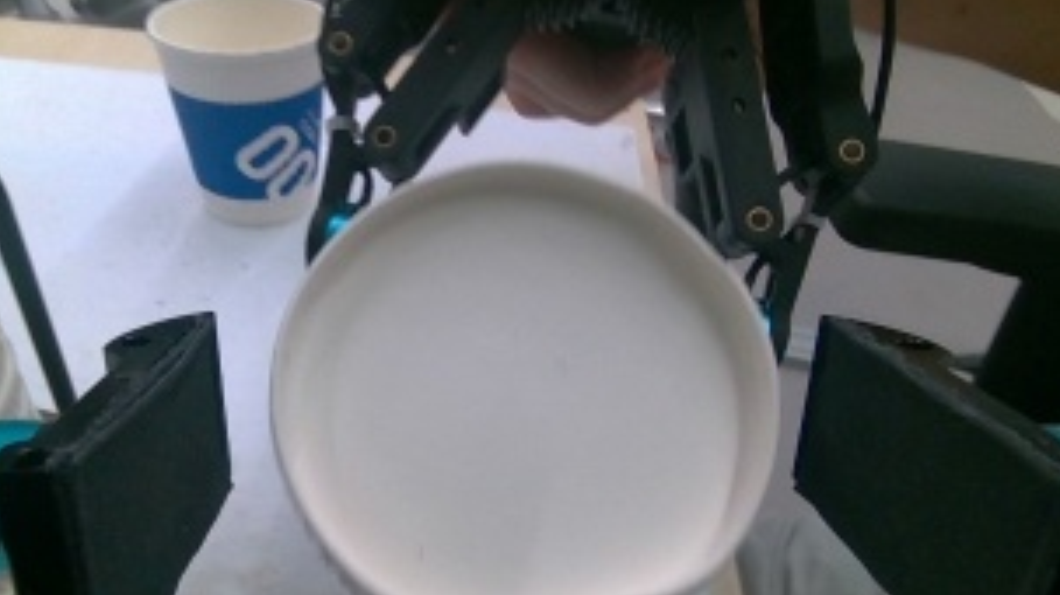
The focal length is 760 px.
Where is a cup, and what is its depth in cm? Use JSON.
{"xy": [218, 57], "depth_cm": 30.7}
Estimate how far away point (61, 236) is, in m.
0.363
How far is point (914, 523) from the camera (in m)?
0.082
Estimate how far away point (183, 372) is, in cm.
8.8
